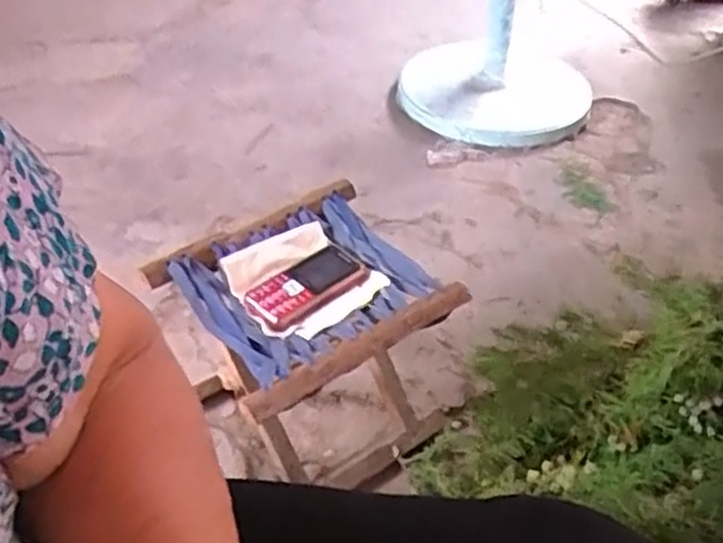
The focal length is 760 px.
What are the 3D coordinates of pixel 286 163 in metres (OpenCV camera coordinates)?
(-0.133, -0.191, 1.346)

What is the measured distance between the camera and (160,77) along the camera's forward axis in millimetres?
1544

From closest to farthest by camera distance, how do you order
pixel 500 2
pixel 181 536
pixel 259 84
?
pixel 181 536 → pixel 500 2 → pixel 259 84

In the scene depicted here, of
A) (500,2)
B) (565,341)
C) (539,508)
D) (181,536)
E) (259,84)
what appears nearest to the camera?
(181,536)

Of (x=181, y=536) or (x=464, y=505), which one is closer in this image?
(x=181, y=536)

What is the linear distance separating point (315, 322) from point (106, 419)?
0.42 metres

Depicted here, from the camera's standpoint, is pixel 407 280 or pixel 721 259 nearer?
pixel 407 280

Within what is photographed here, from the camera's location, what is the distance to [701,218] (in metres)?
1.23

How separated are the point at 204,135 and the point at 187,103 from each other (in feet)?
0.44

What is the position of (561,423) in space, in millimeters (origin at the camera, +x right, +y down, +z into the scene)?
(232, 176, 864)

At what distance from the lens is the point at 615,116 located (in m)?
1.43

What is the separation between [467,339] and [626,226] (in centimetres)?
40.0

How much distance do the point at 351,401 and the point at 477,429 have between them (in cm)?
15.7

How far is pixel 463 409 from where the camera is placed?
925mm

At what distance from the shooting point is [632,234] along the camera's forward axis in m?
1.21

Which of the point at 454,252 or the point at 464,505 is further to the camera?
the point at 454,252

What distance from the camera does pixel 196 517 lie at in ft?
0.97

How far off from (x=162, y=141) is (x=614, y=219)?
31.35 inches

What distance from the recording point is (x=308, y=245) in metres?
0.80

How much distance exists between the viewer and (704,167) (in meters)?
1.33

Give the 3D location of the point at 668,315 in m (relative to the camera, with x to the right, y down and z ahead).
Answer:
(0.401, 0.057, 0.966)

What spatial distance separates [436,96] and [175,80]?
1.729ft

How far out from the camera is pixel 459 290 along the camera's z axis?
0.77 meters
